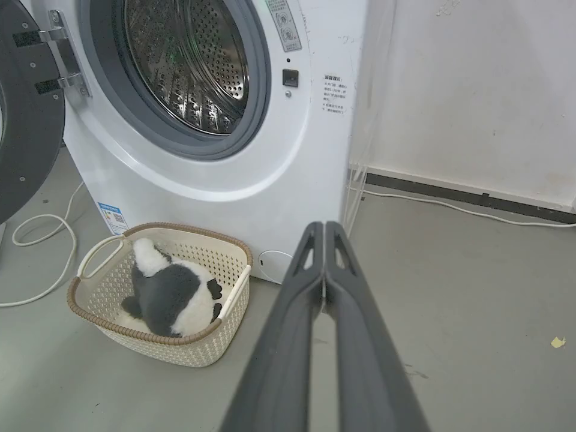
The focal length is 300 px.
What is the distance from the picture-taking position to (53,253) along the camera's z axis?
81.8 centimetres

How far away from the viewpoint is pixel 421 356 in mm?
574

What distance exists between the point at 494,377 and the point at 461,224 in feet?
1.526

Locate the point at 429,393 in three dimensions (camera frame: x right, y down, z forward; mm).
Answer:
(263, 334, 521)

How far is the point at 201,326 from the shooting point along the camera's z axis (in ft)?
1.891

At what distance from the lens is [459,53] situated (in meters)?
0.702

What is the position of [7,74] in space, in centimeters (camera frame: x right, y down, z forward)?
(-42.2, -21.3, 45.5)

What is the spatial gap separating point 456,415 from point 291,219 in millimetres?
460

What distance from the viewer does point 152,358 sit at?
593 millimetres

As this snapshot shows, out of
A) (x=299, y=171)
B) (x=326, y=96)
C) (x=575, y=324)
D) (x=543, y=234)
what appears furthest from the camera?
(x=543, y=234)

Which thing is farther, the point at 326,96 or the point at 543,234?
the point at 543,234

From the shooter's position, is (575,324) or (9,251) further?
(9,251)

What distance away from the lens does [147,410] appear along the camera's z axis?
523 mm

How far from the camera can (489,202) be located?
2.921 feet

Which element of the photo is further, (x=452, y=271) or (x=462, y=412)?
(x=452, y=271)

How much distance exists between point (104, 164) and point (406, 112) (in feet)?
2.561

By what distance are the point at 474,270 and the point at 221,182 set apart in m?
0.672

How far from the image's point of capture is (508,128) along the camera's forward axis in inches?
29.78

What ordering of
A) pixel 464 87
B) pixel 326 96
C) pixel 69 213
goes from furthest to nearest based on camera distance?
1. pixel 69 213
2. pixel 464 87
3. pixel 326 96

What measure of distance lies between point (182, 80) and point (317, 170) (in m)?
0.326

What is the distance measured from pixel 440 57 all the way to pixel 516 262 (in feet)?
1.942

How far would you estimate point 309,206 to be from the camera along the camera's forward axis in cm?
50.1

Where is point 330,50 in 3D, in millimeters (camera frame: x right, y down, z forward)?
(50, -198, 343)
